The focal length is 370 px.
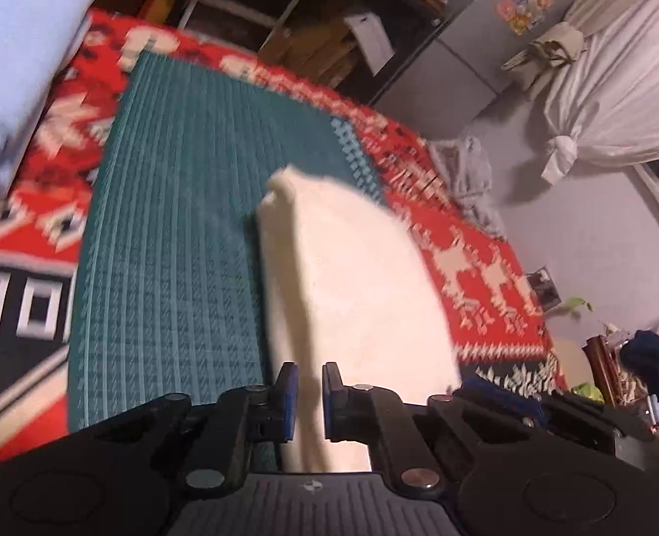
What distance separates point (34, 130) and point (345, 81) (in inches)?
63.81

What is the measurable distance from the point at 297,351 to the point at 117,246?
125 millimetres

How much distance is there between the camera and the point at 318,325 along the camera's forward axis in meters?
0.19

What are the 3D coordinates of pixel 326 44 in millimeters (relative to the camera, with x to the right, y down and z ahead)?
(-2, -938, 1333)

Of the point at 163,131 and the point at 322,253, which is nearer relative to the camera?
the point at 322,253

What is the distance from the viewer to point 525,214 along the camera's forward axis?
1.47 meters

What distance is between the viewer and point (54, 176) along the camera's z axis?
0.612ft

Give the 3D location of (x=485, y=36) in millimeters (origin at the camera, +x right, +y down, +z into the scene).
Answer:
(686, -1015, 1254)

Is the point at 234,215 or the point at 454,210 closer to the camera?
the point at 234,215

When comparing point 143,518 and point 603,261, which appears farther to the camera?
point 603,261

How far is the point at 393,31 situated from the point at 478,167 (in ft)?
3.79

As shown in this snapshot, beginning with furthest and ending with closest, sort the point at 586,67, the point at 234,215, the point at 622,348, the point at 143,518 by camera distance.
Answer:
the point at 586,67 → the point at 622,348 → the point at 234,215 → the point at 143,518

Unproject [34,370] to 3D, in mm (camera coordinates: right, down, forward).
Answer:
(-143, 48, 130)

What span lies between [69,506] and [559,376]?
617 mm

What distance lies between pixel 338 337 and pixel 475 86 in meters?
1.74

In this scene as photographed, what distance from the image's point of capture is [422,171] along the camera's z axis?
0.54 metres

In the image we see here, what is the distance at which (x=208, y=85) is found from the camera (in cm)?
34.3

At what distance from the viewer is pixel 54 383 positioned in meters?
0.13

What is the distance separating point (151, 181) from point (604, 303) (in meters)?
1.51

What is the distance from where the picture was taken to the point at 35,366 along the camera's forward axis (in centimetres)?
13.1

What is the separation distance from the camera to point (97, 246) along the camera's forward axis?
18.5 centimetres

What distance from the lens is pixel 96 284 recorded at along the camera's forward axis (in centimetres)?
17.3

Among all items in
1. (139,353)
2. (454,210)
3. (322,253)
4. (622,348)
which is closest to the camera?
(139,353)
